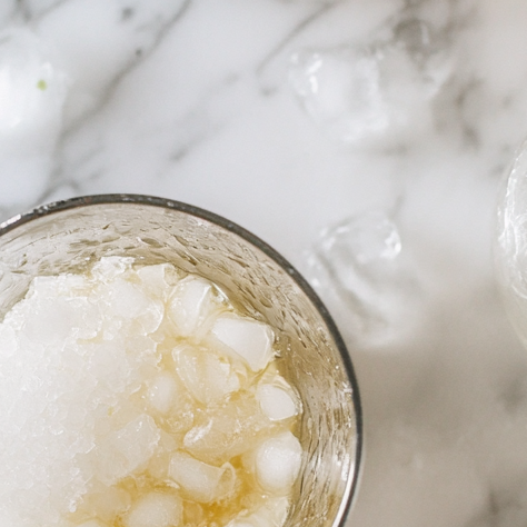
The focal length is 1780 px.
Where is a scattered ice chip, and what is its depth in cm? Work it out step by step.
Pixel: (371, 85)
Edge pixels: (300, 100), (450, 68)
Span in pixels = √((450 − 300)² + (100 − 68)²) = 153 px
Real span ≈ 3.7 cm
Depth = focal length × real span ÷ span in pixels = 1780 × 3.7 ÷ 153 = 43.0 cm
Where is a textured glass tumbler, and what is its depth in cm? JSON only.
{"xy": [78, 249], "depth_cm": 41.0}
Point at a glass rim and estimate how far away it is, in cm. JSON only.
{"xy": [209, 219], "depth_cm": 38.0}
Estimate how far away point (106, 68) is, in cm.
43.5
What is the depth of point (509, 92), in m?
0.433
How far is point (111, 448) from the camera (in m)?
0.382
